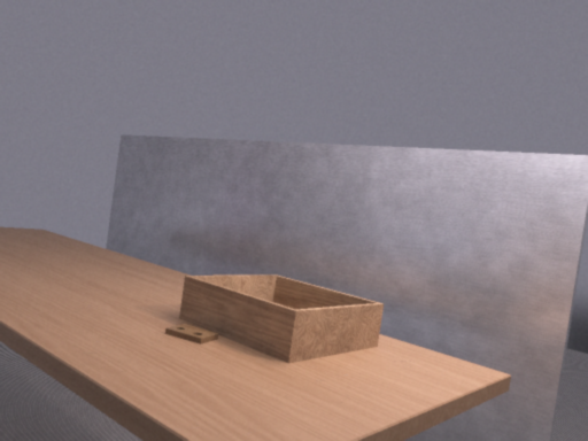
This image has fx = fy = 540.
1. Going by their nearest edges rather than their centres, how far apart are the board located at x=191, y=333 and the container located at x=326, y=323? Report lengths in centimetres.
2.0cm
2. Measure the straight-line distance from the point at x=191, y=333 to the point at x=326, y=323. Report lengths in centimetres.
22.1cm
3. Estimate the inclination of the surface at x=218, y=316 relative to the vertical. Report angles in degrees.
0°
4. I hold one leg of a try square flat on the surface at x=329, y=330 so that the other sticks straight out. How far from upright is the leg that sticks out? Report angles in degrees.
90°
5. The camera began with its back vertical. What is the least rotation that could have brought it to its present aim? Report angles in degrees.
2°
